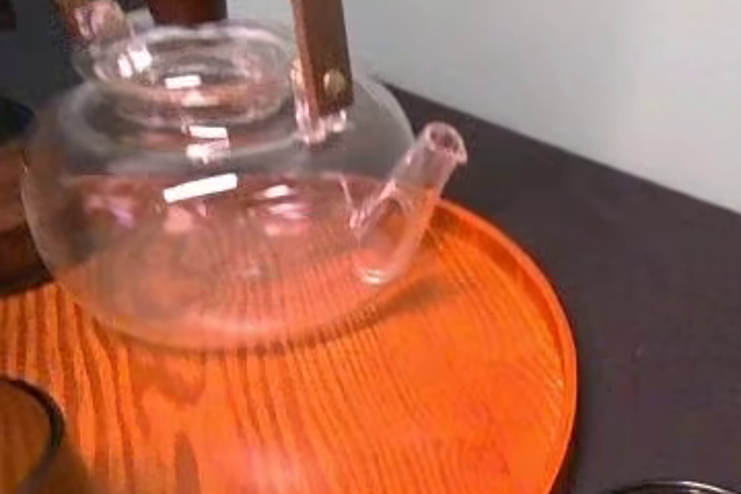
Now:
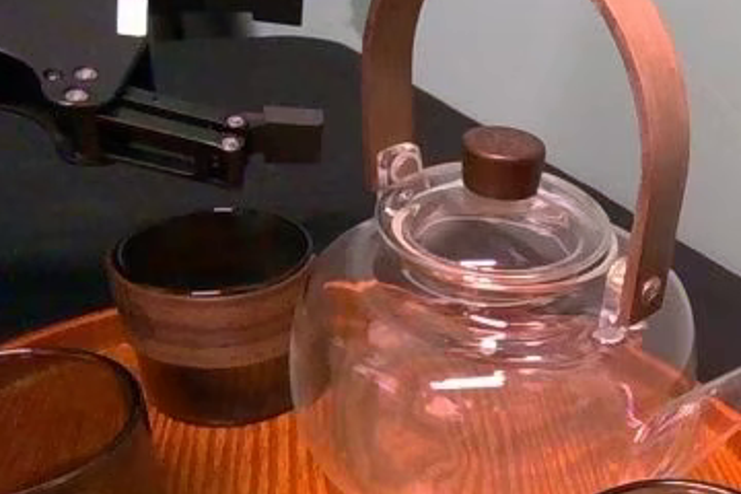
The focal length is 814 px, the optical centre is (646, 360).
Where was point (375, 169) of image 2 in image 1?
[76, 28]
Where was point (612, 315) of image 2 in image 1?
[305, 111]
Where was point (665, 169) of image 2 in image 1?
out of view
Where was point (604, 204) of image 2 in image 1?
hidden
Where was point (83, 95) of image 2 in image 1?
out of view
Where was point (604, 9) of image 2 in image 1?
out of view
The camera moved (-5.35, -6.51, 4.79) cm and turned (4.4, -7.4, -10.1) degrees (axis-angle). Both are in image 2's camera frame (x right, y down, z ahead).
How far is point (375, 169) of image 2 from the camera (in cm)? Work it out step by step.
In image 1: (76, 28)
Lens distortion: too large to triangulate
Depth ≈ 29.1 cm
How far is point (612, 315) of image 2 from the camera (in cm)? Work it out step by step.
In image 1: (305, 111)
Lens distortion: small
Without the rotation = (305, 111) rotated by (-4.4, 7.4, 10.1) degrees = (468, 143)
Shift in y = 143 − 315 = -172 px
Pixels from centre = 143 − 360 = -217 px
Depth = (focal length × move down − pixels from centre × move ahead) / shift = (814 × (-6.51) − (-217) × 4.79) / (-172) = (-5299.14 − (-1039.43)) / (-172) = -4259.71 / (-172) = 24.8 cm
